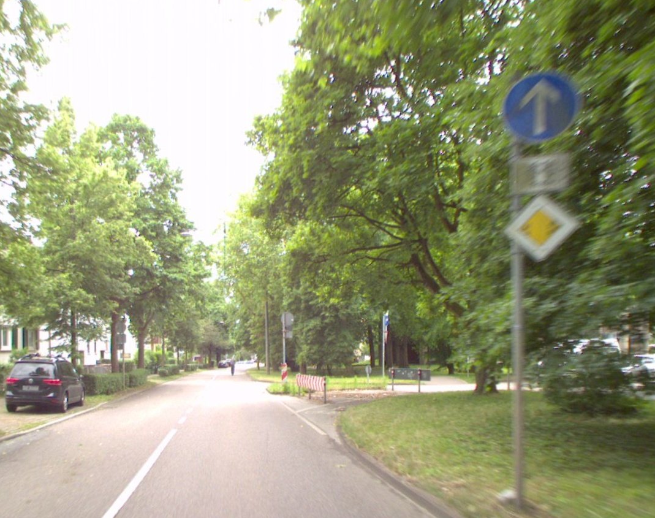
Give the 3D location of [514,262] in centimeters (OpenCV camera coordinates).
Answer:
(254, 10, 918)

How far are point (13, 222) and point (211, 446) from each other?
6984 mm

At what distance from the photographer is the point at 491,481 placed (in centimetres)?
617

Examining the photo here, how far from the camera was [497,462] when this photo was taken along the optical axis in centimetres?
729

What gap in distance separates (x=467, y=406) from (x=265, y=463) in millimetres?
7828

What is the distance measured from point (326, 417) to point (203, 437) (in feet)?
16.9

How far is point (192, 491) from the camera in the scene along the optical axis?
21.2ft

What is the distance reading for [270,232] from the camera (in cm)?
2162

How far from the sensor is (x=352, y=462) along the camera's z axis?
28.5 feet

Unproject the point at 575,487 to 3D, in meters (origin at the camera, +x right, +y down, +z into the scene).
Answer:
(2.29, 2.15, 5.87)

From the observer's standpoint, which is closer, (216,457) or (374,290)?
(216,457)

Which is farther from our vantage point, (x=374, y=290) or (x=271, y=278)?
(x=271, y=278)

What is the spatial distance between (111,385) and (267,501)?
20168 millimetres

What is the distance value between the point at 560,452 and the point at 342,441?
406cm

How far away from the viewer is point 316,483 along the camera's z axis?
7.12 m

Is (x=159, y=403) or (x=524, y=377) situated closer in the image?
(x=524, y=377)

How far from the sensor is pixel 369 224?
63.8ft

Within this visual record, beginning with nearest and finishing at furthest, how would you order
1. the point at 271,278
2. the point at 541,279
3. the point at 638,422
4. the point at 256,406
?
1. the point at 541,279
2. the point at 638,422
3. the point at 256,406
4. the point at 271,278

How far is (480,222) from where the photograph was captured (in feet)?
32.5

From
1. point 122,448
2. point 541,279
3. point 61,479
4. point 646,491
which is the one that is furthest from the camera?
point 122,448

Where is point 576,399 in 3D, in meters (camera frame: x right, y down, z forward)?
(4.89, 2.86, 12.89)

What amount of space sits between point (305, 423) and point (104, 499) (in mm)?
8483

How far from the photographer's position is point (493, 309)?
814 cm
